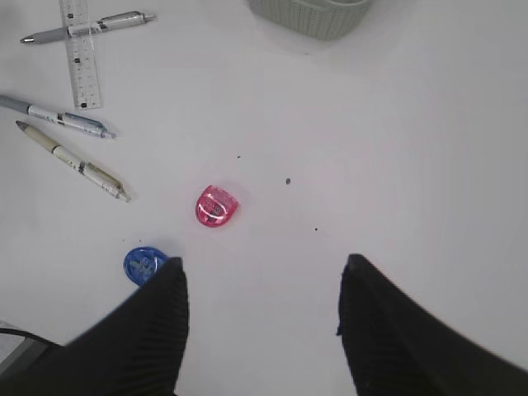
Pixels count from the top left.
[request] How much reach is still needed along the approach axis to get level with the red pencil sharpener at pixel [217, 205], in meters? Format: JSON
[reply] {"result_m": 0.261}
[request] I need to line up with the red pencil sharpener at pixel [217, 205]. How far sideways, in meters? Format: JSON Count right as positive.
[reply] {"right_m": -0.040}
